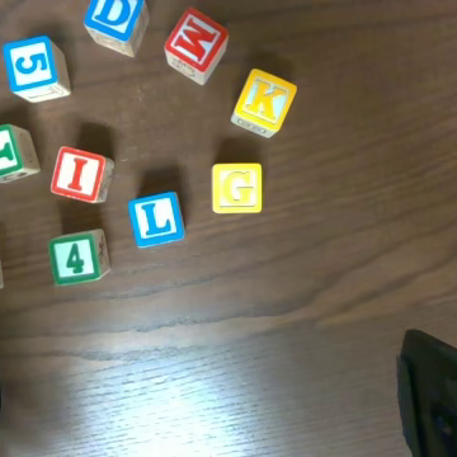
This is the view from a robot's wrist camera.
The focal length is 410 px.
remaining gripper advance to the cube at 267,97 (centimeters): 19.1
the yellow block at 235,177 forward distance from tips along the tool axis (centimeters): 17.4
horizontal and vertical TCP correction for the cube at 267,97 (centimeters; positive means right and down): +4.9, -3.9
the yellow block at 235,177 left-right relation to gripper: right
